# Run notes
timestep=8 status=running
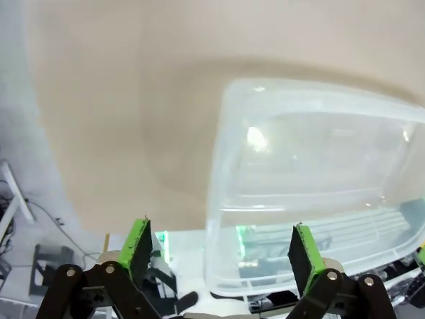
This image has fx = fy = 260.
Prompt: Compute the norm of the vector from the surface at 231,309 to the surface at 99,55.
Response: 360 mm.

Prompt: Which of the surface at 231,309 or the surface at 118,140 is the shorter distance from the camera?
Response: The surface at 118,140.

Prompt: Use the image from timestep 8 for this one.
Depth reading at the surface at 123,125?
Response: 234 mm.

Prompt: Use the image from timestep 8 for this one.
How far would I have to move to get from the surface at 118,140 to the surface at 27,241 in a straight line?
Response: 1978 mm.

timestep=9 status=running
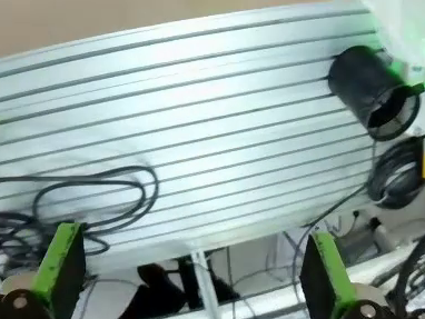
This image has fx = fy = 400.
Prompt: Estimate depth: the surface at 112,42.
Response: 409 mm.

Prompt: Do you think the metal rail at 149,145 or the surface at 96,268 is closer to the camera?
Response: The metal rail at 149,145.

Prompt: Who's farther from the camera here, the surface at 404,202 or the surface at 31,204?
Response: The surface at 404,202.

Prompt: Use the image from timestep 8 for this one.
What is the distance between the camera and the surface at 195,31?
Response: 194 mm.

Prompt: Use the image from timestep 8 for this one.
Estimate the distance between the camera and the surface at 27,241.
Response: 1556 mm.

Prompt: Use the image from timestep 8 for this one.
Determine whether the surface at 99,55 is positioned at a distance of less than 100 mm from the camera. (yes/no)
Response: No.

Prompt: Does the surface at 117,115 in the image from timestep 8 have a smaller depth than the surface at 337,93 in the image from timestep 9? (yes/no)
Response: Yes.

